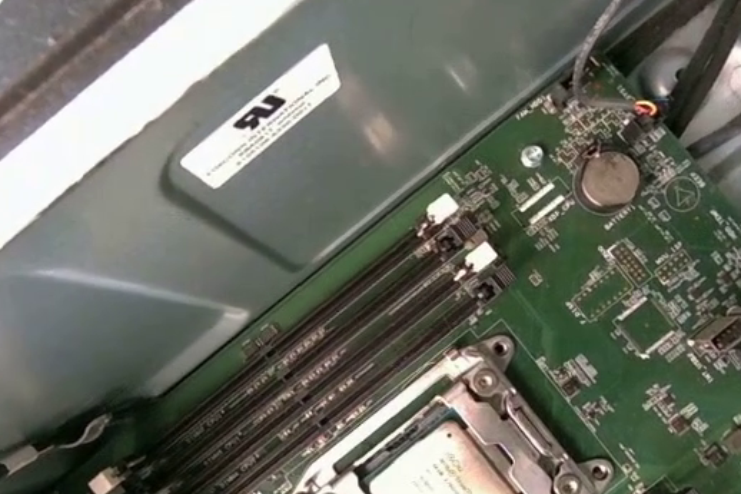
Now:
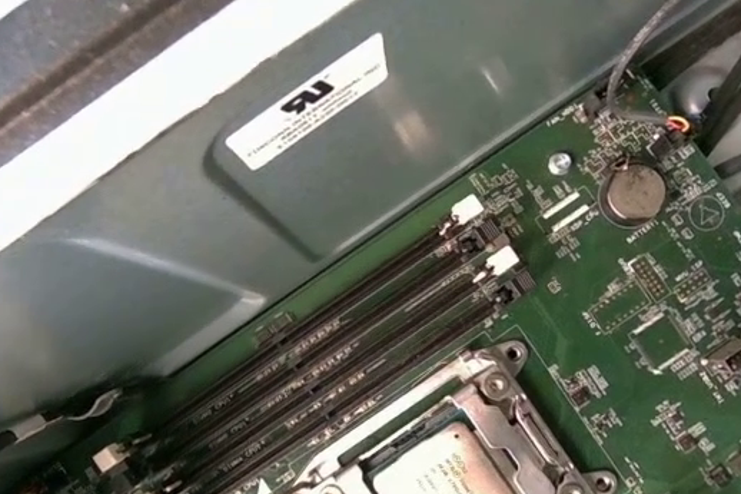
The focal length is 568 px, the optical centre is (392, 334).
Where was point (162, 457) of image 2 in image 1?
[158, 478]
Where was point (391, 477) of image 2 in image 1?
[387, 481]
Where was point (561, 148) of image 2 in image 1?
[532, 140]
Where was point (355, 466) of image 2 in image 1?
[350, 472]
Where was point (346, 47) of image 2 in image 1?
[292, 60]
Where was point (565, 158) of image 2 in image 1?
[537, 150]
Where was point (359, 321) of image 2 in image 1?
[344, 327]
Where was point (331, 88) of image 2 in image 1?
[282, 101]
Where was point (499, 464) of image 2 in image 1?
[494, 460]
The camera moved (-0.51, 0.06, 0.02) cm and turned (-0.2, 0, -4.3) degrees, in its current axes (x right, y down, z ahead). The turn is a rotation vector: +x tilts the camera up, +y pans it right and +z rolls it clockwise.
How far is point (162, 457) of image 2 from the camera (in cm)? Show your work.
Same point in image 1: (158, 478)
Lens distortion: small
Without the rotation = (158, 478) rotated by (0.2, 0, 4.3) degrees = (148, 458)
Shift in x = 148 − 162 = -14 px
Pixels from centre = 148 − 392 = -244 px
Depth = (focal length × move right − pixels from centre × move ahead) ÷ shift = (568 × (-0.51) − (-244) × 0.02) ÷ (-14) = (-289.68 − (-4.88)) ÷ (-14) = -284.8 ÷ (-14) = 20.3 cm
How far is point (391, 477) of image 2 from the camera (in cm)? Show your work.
Same point in image 1: (387, 481)
Lens distortion: small
Without the rotation = (387, 481) rotated by (0.2, 0, 4.3) degrees = (376, 478)
Shift in x = 376 − 391 = -15 px
Pixels from centre = 376 − 392 = -16 px
Depth = (focal length × move right − pixels from centre × move ahead) ÷ shift = (568 × (-0.51) − (-16) × 0.02) ÷ (-15) = (-289.68 − (-0.32)) ÷ (-15) = -289.36 ÷ (-15) = 19.3 cm
